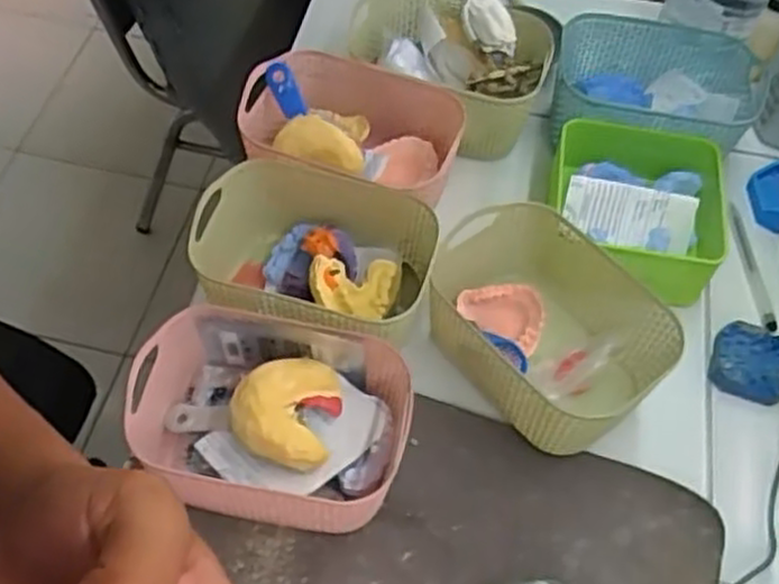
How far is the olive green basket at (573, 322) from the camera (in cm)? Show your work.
Endpoints: (453, 228), (633, 409)
True size ≈ 18.6 cm
Size in pixels = √((633 − 453)² + (409 − 228)²) = 255 px
Focal length ≈ 830 px
Distance = focal length × true size / size in pixels = 830 × 18.6 / 255 = 60.5 cm
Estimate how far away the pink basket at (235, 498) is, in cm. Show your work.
Endpoints: (125, 387), (407, 444)
True size ≈ 19.1 cm
Size in pixels = √((407 − 125)² + (444 − 387)²) = 288 px
Distance = focal length × true size / size in pixels = 830 × 19.1 / 288 = 55.0 cm
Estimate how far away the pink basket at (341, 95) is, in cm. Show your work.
Endpoints: (242, 92), (456, 151)
True size ≈ 18.4 cm
Size in pixels = √((456 − 242)² + (151 − 92)²) = 222 px
Distance = focal length × true size / size in pixels = 830 × 18.4 / 222 = 68.8 cm
